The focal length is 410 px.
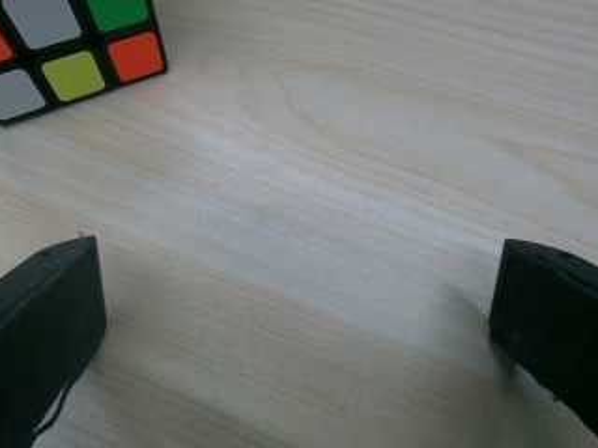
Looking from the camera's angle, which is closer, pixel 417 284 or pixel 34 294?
pixel 34 294

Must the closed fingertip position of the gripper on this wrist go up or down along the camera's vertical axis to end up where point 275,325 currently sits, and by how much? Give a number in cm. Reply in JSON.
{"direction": "down", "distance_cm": 1.8}

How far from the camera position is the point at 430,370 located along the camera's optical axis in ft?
0.318

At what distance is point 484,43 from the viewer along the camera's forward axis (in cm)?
14.9

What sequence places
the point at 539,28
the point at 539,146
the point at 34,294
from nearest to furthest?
1. the point at 34,294
2. the point at 539,146
3. the point at 539,28

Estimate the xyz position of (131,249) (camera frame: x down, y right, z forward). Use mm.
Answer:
(7, -44, 103)

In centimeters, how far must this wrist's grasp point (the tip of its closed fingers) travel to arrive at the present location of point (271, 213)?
1.1

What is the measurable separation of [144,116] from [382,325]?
0.092 metres

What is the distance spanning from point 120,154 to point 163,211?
0.025 meters

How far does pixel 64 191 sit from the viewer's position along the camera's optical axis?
4.28 inches

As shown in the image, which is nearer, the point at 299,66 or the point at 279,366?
the point at 279,366

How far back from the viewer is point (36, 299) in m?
0.058

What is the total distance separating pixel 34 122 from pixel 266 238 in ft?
0.269

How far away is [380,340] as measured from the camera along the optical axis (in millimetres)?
99

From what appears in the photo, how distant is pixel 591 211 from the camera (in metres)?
0.121

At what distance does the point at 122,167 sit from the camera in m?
0.114

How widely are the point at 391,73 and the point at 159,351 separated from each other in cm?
11.2

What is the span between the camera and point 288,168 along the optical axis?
0.118 metres

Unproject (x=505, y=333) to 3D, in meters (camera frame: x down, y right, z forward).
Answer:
(0.023, 0.043, 0.089)

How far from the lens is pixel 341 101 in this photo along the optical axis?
0.132 metres

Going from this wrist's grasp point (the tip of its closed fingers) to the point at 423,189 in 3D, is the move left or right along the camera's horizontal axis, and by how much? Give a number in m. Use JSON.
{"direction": "right", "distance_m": 0.037}

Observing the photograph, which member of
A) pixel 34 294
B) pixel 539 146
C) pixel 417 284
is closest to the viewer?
pixel 34 294

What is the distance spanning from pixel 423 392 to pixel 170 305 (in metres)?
0.062

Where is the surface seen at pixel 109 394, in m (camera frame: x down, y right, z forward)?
(0.038, -0.043, 0.087)

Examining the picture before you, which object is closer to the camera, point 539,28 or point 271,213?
point 271,213

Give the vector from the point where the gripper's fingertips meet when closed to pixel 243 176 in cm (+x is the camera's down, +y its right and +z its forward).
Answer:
(-2.0, -1.4, 0.3)

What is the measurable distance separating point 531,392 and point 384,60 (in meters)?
0.107
